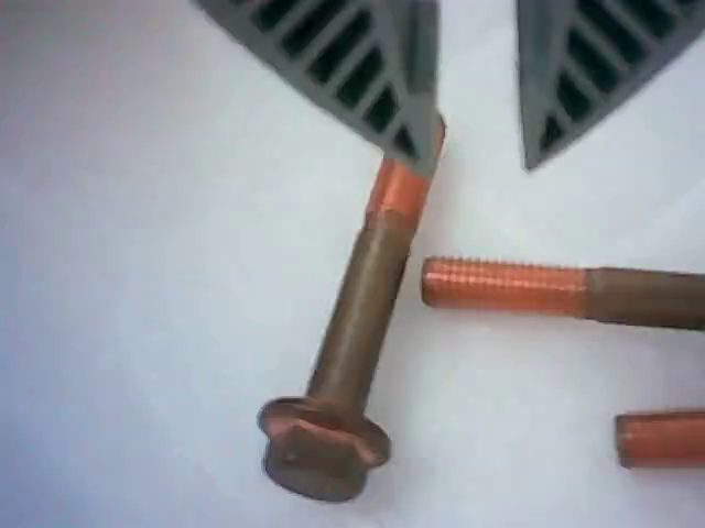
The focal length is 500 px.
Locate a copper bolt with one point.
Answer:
(340, 351)

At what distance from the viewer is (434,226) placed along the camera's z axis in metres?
0.206

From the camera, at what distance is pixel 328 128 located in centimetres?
19.6
